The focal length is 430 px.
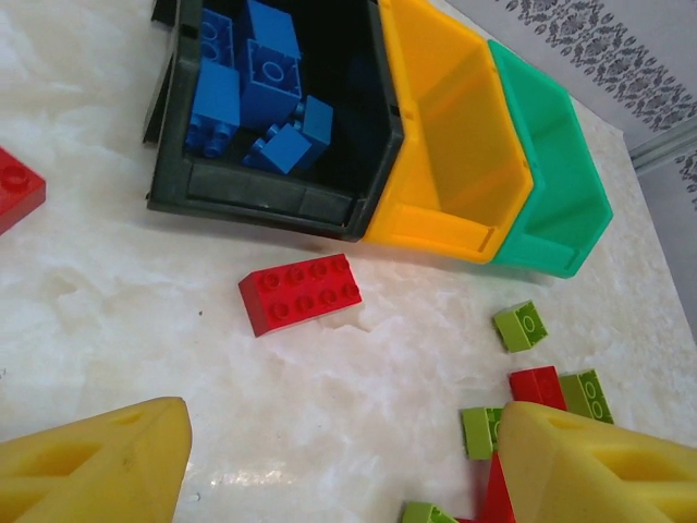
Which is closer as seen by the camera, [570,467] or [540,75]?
[570,467]

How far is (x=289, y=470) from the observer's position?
214mm

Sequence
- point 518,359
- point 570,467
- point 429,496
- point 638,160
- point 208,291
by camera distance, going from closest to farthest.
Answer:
1. point 570,467
2. point 208,291
3. point 429,496
4. point 518,359
5. point 638,160

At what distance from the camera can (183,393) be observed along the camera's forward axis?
20.0cm

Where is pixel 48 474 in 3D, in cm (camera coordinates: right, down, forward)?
(-4.9, 3.5, 7.1)

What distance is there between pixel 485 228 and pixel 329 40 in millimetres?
173

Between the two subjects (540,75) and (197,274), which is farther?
(540,75)

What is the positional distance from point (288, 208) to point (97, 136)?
0.105 meters

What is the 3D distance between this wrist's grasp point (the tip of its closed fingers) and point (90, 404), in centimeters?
13.8

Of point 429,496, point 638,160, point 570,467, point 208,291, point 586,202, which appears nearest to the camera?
point 570,467

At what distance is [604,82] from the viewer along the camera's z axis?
0.637m

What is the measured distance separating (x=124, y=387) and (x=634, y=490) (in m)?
0.188

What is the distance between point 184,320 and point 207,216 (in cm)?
5.3

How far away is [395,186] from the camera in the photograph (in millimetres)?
247

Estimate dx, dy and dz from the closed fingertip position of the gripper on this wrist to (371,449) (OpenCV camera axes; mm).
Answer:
(17, 71, 151)

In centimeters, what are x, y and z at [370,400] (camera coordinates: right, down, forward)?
(1.8, 8.1, 25.7)

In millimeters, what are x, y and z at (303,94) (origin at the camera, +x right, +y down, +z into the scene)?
(-28, -125, 312)

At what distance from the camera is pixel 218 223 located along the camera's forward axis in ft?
0.794

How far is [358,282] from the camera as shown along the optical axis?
0.933ft

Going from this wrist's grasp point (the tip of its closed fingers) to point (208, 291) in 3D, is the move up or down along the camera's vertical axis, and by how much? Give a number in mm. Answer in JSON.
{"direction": "up", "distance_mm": 20}

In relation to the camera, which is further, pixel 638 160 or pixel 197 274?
pixel 638 160

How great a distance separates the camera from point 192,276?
0.222 metres

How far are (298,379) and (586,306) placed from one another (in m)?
0.354

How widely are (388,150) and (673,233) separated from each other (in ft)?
2.359

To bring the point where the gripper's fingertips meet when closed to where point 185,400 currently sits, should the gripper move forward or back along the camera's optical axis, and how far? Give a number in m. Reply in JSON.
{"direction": "forward", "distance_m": 0.106}

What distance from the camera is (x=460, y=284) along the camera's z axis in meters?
0.343

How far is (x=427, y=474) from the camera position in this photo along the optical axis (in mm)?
260
